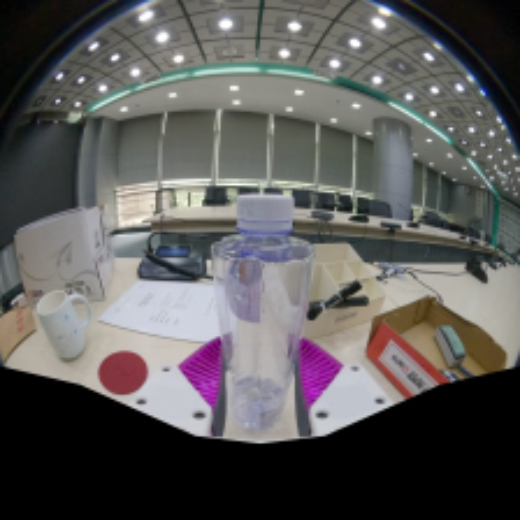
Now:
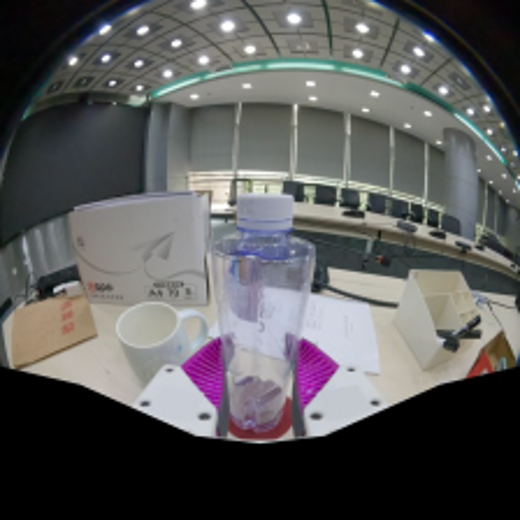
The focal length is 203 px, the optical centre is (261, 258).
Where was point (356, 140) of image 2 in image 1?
[279, 139]
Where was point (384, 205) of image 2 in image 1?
[309, 200]
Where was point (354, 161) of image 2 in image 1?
[276, 160]
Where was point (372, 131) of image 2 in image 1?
[297, 129]
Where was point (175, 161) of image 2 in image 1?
[104, 176]
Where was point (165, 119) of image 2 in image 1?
[96, 134]
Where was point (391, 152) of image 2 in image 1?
[316, 147]
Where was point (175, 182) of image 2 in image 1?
[104, 198]
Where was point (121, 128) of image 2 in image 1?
[59, 147]
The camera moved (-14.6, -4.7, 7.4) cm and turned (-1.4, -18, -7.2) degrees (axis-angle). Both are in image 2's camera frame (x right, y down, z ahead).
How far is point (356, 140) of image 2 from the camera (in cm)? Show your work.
Match in image 1: (279, 139)
Lens distortion: too large to triangulate
Depth: about 410.2 cm
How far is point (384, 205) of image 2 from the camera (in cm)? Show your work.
Match in image 1: (309, 200)
Lens distortion: too large to triangulate
Depth: about 414.9 cm
